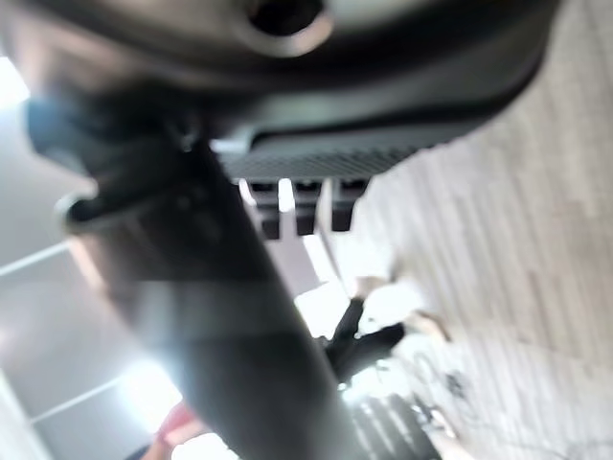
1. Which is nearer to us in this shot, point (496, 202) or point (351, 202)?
point (351, 202)
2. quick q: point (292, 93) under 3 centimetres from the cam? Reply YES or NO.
NO
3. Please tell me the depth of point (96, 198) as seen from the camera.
around 5.6 centimetres
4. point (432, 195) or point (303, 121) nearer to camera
point (303, 121)
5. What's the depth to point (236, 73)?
around 5.0 centimetres
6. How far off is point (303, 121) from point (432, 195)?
around 111.9 centimetres
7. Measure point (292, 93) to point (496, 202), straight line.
around 98.2 centimetres
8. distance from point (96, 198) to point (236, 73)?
around 3.6 centimetres
